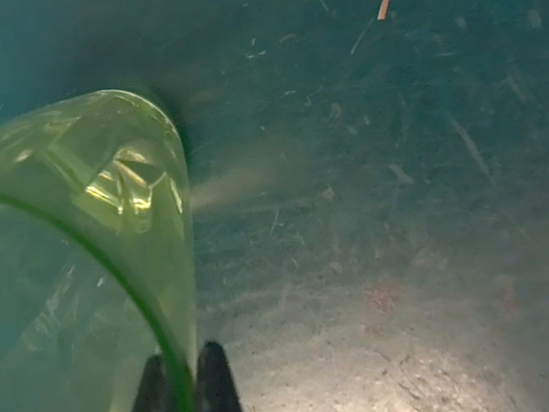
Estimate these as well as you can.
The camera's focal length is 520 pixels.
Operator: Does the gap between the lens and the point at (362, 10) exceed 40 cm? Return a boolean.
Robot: False
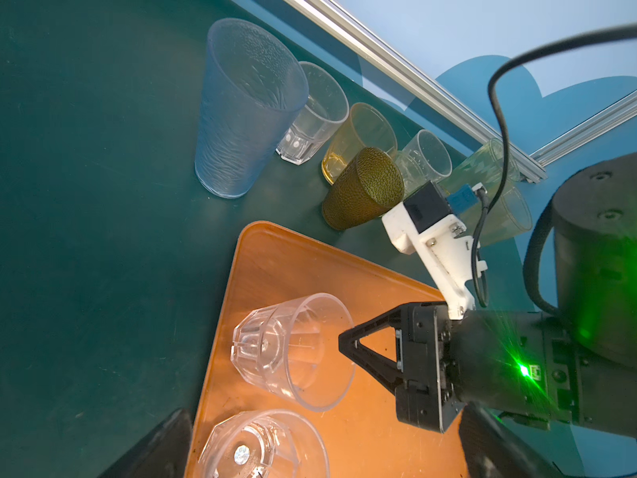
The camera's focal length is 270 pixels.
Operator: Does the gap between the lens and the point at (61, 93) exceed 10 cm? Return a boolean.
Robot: True
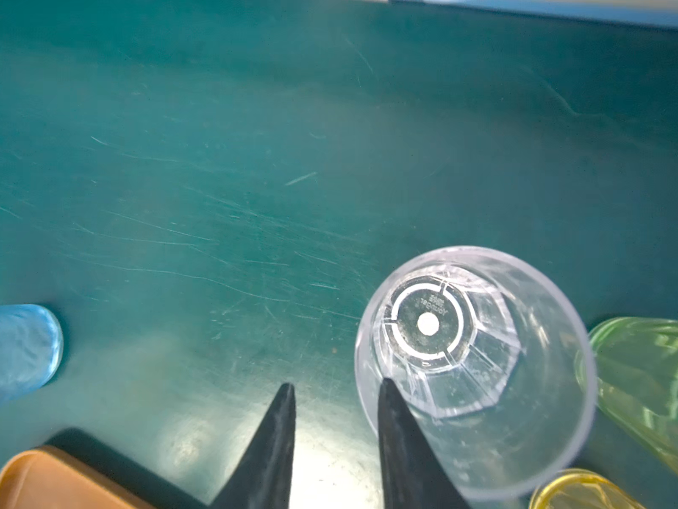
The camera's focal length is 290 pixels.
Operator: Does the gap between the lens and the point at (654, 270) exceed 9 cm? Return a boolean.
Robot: True
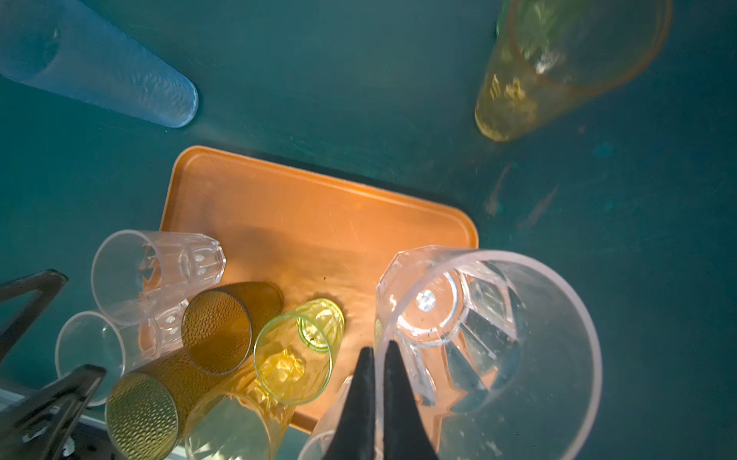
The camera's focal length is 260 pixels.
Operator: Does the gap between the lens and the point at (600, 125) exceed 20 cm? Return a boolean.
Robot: True
